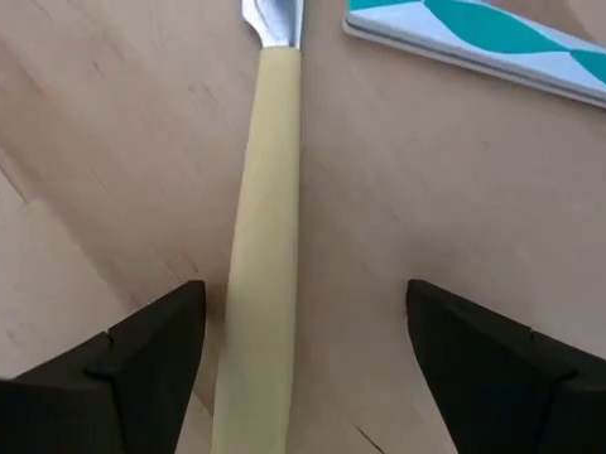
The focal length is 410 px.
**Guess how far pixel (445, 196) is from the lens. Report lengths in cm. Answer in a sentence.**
From the viewpoint of this photo, pixel (445, 196) is 10.8 cm away.

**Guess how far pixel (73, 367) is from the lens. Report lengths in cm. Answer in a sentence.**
From the viewpoint of this photo, pixel (73, 367) is 6.0 cm away.

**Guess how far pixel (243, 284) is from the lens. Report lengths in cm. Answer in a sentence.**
From the viewpoint of this photo, pixel (243, 284) is 10.0 cm away.

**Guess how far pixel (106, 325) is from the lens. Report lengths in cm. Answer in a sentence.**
From the viewpoint of this photo, pixel (106, 325) is 11.0 cm away.

